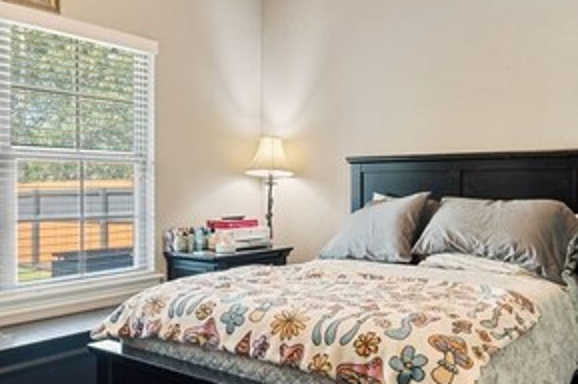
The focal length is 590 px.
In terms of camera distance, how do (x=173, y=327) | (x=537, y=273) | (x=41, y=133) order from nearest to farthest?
(x=173, y=327) < (x=537, y=273) < (x=41, y=133)

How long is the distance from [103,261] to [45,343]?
2.95 feet

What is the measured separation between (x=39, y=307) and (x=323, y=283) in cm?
177

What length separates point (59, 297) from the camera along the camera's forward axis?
135 inches

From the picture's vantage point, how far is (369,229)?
3418 mm

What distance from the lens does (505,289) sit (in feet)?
7.77

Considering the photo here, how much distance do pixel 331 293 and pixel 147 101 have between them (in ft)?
7.53

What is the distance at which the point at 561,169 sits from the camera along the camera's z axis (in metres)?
3.29

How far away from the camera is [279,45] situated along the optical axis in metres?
4.72

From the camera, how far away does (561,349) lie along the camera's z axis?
2.44m

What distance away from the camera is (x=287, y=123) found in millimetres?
4672

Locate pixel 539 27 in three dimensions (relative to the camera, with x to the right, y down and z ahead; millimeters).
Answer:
(1478, -975, 3508)

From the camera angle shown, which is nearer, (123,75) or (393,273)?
(393,273)

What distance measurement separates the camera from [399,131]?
408 cm

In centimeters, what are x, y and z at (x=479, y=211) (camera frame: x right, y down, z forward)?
(102, 10, 318)

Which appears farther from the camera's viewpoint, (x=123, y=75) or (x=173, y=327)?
(x=123, y=75)

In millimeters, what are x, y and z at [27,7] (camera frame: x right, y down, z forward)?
(-1445, -1020, 3256)

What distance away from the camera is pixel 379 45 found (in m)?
4.18

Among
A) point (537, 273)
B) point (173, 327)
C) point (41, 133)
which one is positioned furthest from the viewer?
point (41, 133)

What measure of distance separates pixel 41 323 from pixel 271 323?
188 cm

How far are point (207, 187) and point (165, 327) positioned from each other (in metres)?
2.27

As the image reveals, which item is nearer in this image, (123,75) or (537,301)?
(537,301)

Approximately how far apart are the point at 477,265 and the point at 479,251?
0.41ft
